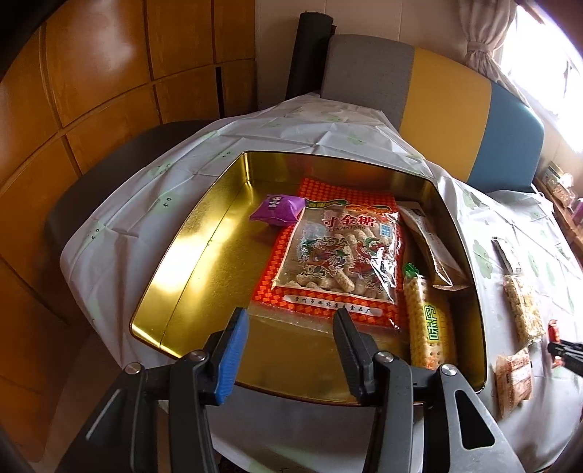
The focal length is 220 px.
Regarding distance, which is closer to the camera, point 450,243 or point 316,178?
point 450,243

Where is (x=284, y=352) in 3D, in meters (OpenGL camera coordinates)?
(-0.004, -0.081, -0.171)

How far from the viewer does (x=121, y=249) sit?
23.2 cm

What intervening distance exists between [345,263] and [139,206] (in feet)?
1.021

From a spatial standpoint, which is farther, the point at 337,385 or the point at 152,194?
the point at 152,194

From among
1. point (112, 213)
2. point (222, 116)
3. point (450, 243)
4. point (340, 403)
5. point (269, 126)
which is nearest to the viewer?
point (340, 403)

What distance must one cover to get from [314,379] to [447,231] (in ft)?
0.688

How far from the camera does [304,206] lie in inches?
10.54

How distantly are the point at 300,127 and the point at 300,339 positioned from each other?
1.486 feet

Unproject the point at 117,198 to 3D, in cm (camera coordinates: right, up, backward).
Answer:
(-31.7, 10.2, -31.4)

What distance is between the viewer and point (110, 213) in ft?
0.941

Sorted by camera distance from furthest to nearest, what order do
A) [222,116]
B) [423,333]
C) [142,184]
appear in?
[222,116]
[142,184]
[423,333]

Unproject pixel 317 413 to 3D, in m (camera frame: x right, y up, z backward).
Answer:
(0.022, -0.123, -0.139)

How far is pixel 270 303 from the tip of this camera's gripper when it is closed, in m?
0.067

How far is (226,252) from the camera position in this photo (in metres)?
0.237

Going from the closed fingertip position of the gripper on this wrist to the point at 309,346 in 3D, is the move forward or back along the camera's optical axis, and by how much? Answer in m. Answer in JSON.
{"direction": "forward", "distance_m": 0.043}

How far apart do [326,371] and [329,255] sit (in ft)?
0.353

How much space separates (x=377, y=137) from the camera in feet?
1.487

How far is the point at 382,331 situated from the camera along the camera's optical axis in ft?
0.552

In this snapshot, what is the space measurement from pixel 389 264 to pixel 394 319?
2.20 inches

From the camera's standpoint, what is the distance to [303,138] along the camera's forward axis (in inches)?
16.63

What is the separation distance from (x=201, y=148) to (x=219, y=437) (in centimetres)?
47.9

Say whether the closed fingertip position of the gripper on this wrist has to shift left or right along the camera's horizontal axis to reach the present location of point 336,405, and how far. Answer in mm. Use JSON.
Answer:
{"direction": "right", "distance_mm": 27}

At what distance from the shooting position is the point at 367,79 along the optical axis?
0.678 meters

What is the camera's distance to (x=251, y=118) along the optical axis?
521mm

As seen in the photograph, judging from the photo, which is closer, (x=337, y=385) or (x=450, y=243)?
(x=337, y=385)

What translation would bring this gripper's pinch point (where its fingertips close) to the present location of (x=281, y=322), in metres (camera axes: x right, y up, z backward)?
(-0.006, -0.025, -0.057)
